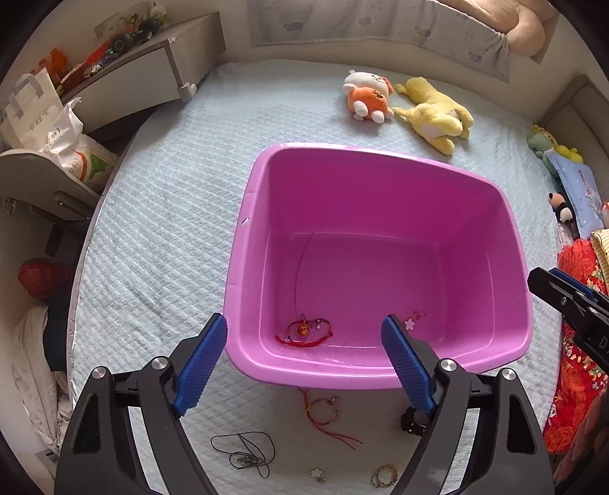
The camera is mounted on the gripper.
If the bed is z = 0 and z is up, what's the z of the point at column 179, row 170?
approx. 0.0 inches
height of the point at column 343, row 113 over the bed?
approx. 0.0 inches
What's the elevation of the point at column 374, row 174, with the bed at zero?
approx. 5.9 inches
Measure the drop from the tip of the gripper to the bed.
approx. 9.5 inches
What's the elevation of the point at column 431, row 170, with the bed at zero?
approx. 6.9 inches
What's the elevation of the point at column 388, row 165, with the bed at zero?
approx. 6.7 inches
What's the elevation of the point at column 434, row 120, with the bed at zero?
approx. 3.0 inches
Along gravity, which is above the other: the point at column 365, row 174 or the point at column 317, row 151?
the point at column 317, row 151
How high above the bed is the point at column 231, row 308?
approx. 7.2 inches
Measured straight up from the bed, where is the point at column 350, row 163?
approx. 6.5 inches
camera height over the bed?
approx. 14.7 inches
